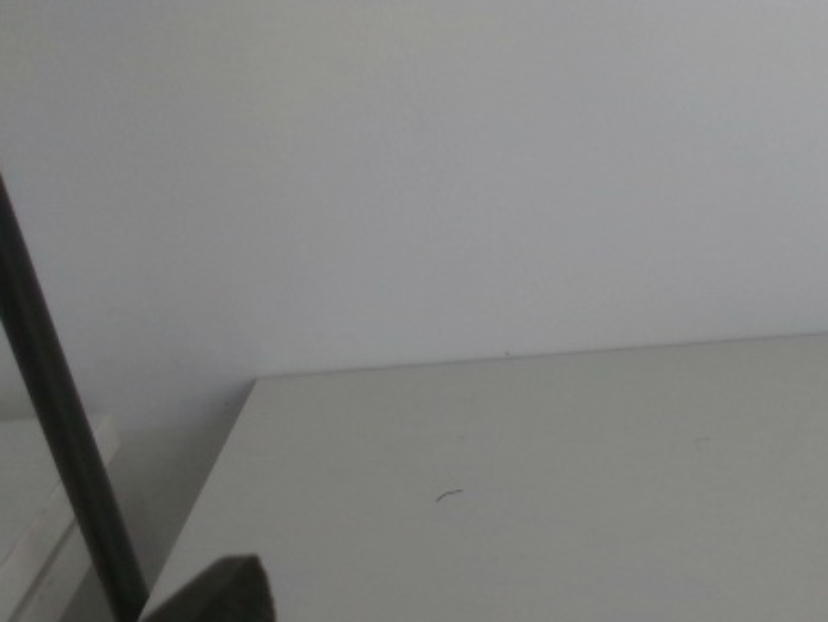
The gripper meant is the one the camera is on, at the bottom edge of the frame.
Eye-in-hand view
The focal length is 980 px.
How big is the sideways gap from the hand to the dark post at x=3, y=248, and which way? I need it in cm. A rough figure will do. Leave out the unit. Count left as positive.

24

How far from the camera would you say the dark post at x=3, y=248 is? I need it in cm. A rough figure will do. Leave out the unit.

43

